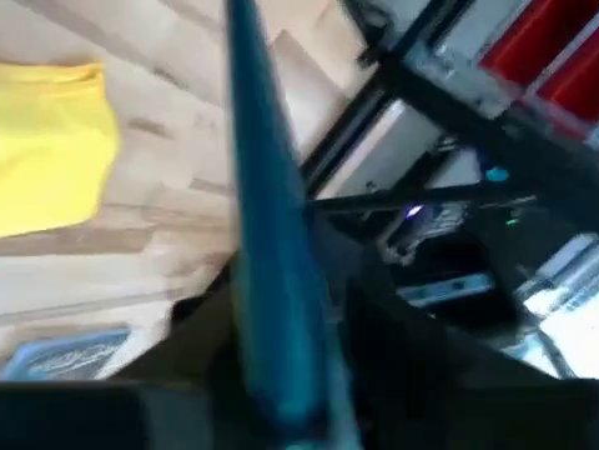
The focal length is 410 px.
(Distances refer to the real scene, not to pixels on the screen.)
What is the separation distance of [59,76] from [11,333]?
269 mm

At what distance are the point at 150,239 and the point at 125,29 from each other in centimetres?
23.7

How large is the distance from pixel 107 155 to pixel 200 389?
298 millimetres

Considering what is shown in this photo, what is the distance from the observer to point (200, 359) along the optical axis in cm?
6.1

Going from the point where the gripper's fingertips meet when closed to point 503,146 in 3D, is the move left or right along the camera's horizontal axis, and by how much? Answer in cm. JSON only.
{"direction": "right", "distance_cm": 24.1}

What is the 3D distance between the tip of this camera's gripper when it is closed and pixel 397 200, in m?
0.445

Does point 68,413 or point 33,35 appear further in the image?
point 33,35

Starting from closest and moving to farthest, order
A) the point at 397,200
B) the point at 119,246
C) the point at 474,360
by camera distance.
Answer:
the point at 474,360, the point at 119,246, the point at 397,200

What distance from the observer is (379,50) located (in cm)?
51.4

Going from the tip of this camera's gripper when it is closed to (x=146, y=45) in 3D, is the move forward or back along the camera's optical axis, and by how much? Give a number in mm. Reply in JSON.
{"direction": "forward", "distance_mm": 160}

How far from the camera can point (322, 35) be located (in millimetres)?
412

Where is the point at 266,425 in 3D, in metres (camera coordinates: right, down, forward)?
(-0.006, 0.033, 0.066)

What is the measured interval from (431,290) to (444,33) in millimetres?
480

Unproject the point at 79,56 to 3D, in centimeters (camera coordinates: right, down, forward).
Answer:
(-13.6, -10.3, 23.9)

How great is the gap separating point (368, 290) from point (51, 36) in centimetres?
23.5

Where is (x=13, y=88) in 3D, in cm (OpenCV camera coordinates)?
(-16.6, -7.9, 22.1)

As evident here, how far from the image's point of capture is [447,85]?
552mm

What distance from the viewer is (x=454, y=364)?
0.212 ft

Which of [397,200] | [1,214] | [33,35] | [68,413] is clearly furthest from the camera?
[397,200]

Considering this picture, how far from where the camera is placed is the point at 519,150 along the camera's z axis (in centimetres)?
50.5

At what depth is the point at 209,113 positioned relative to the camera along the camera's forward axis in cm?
36.5

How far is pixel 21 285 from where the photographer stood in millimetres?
335

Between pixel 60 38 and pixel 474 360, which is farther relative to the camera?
pixel 60 38

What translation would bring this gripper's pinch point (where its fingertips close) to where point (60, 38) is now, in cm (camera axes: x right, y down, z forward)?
(-13.9, -12.7, 11.4)

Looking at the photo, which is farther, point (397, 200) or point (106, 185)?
point (397, 200)

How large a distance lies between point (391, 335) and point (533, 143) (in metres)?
0.511

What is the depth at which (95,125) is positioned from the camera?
0.278 meters
